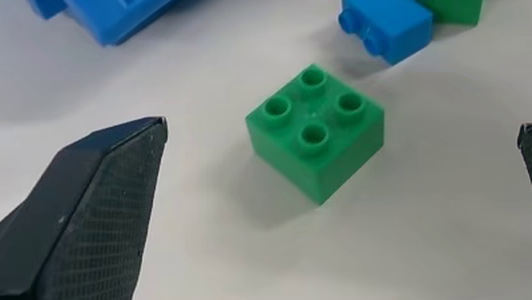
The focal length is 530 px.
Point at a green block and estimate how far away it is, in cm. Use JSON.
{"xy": [317, 130], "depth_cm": 15.8}
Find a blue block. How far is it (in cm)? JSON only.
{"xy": [394, 27], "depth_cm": 19.3}
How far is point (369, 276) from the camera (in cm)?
14.4
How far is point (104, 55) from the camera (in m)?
0.220
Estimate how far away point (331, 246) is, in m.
0.153
